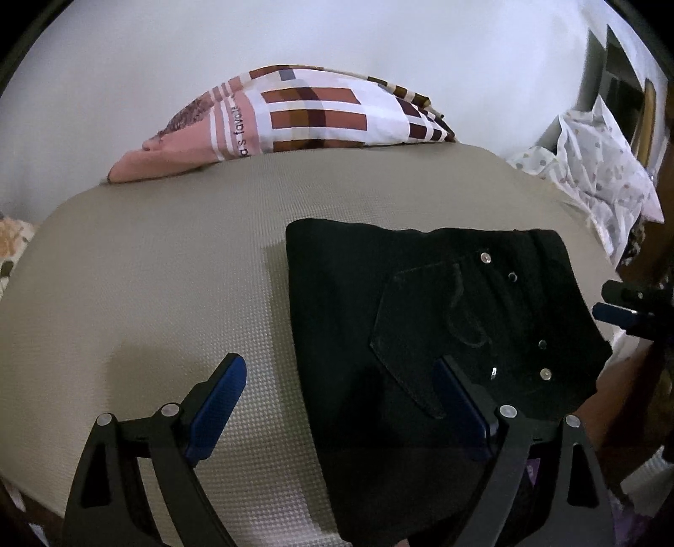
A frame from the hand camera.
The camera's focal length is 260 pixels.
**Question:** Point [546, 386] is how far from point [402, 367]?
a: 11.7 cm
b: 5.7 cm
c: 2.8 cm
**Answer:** a

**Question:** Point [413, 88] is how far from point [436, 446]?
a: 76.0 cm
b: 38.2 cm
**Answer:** a

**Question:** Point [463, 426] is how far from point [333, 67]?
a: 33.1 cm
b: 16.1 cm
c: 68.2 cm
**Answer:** c

